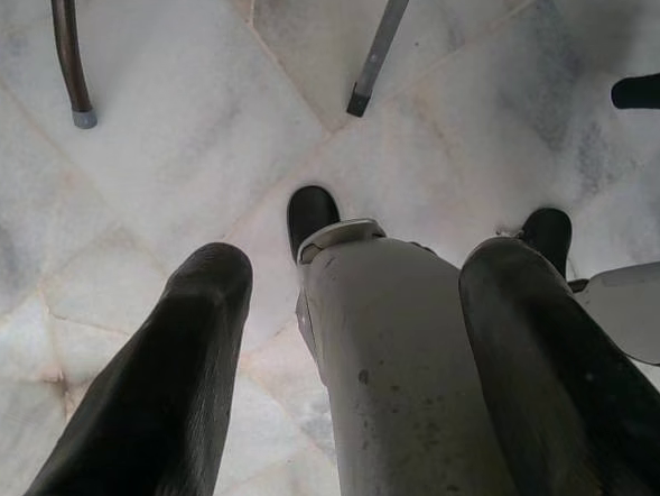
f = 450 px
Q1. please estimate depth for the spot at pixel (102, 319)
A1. 58.5 cm.

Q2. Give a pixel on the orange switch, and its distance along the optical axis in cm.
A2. Not in view.

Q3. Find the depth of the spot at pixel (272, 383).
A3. 61.0 cm.

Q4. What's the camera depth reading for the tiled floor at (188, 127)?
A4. 55.8 cm.

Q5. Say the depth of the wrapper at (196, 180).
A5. Not in the image.

